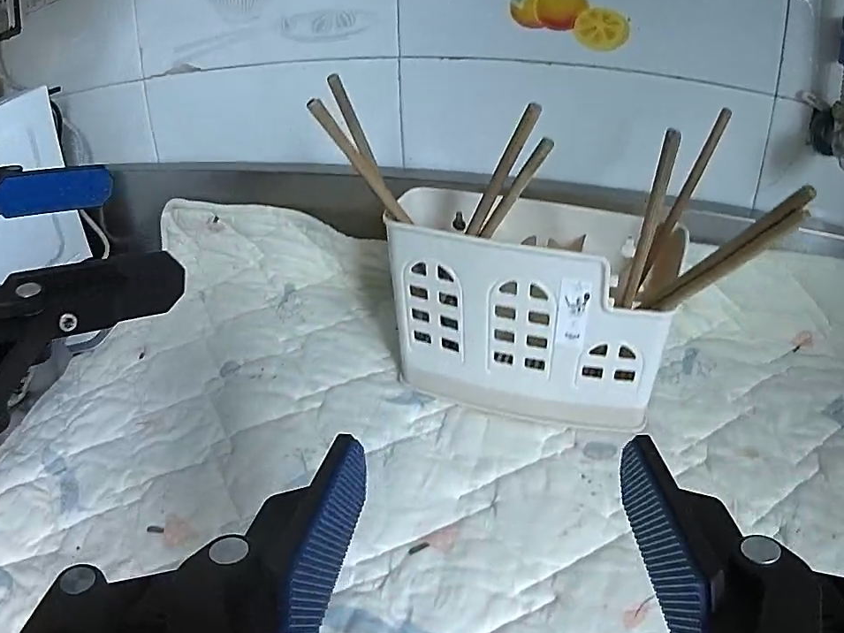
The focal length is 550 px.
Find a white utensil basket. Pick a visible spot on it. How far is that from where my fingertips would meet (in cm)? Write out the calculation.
Where the fingertips would meet: pixel (492, 458), depth ≈ 12.9 cm
White utensil basket: pixel (507, 327), depth ≈ 35.7 cm
Forward = object depth − fingertip depth = 35.7 − 12.9 = 22.8 cm
Right of the fingertips ≈ 1.2 cm
Down from the fingertips ≈ -2.4 cm
Straight-line distance = √(forward² + right² + down²) = √(22.8² + 1.2² + (-2.4)²) = 23.0 cm
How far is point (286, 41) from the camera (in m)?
0.454
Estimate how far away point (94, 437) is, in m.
0.350
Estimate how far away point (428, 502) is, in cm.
33.2
